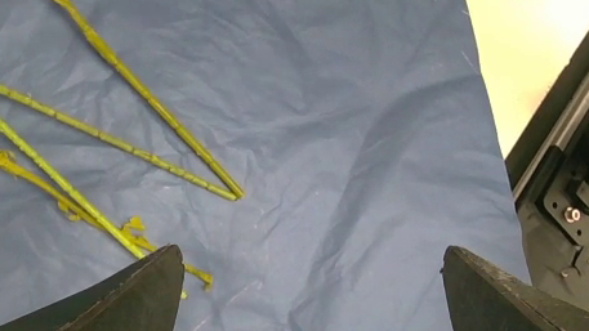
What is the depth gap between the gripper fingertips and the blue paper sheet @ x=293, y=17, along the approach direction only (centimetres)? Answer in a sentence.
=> In the pointing direction, the distance still to close between the jaws and the blue paper sheet @ x=293, y=17 is 26.0 cm.
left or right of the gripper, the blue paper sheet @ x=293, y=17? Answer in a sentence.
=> The blue paper sheet @ x=293, y=17 is positioned to the gripper's left.
